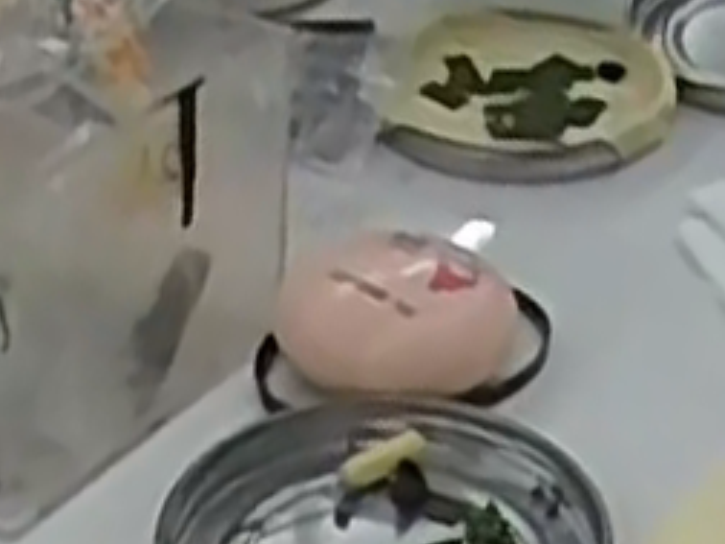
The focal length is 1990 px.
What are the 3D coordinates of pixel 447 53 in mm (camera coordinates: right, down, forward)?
(23, -60, 540)

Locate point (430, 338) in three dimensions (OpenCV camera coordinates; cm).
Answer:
(1.4, 1.3, 39.8)

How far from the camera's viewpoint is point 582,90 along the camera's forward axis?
0.528 meters

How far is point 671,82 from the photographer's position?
1.674 feet

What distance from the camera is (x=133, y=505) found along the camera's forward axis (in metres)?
0.381

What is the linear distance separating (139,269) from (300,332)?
0.038m

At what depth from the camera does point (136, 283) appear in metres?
0.390

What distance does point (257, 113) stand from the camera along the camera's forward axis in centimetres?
40.4

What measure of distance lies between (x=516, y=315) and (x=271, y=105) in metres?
0.069

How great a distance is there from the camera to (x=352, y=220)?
1.543 ft

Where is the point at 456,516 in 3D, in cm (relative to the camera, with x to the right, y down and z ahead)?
(1.8, 4.6, 37.7)

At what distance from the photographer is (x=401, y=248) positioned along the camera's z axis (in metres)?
0.415

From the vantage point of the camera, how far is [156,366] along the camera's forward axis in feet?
1.334

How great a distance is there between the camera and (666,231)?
0.461 m
